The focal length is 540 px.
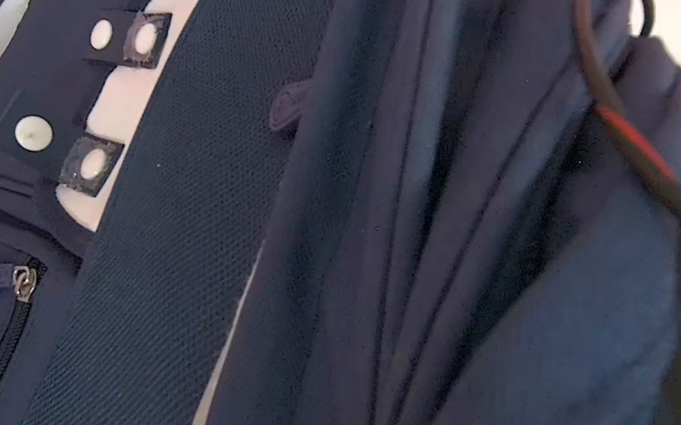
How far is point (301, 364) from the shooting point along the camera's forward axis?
12.3 centimetres

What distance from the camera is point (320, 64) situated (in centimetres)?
13.0

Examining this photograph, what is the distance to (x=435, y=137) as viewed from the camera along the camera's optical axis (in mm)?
100

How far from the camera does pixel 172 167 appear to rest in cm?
18.8

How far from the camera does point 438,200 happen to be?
3.81 inches

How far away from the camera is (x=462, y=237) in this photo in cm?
9.0

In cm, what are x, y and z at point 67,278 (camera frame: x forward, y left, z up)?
(25.7, 12.8, -2.9)

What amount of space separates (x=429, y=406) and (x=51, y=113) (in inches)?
11.00

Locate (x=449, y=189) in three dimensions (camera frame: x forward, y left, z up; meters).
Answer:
(0.096, -0.019, 0.004)

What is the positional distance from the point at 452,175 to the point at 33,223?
0.824 feet

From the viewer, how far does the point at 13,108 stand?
0.972ft

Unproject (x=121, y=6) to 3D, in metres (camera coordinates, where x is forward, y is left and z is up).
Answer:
(0.298, 0.120, 0.106)

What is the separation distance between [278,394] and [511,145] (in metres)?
0.072

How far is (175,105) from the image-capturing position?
195 millimetres

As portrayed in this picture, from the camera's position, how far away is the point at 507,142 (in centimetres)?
9.4
